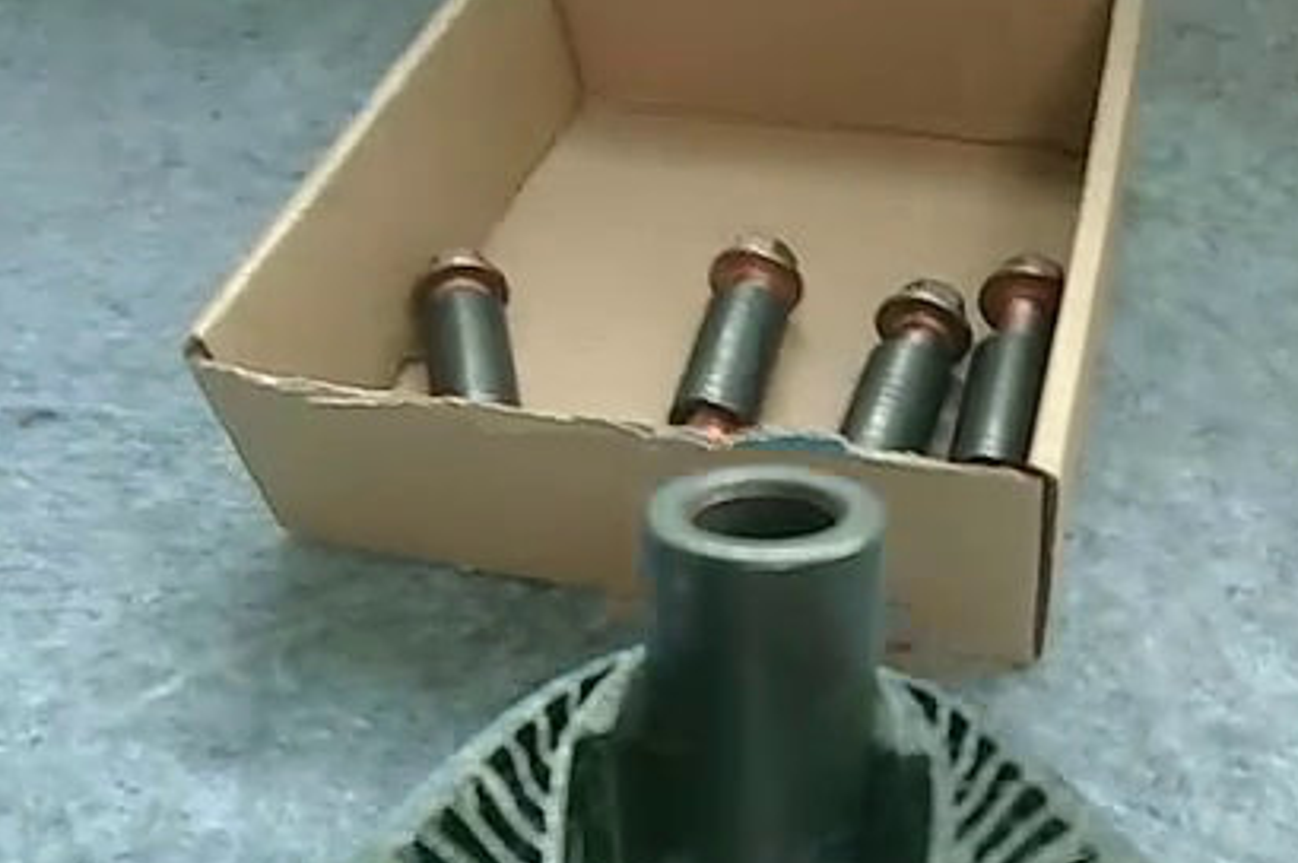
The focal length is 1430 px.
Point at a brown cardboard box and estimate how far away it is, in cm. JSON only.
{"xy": [585, 493], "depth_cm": 24.6}
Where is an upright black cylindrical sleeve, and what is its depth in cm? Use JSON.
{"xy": [763, 652], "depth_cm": 10.2}
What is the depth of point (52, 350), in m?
0.329
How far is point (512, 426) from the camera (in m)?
0.237
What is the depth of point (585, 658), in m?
0.260
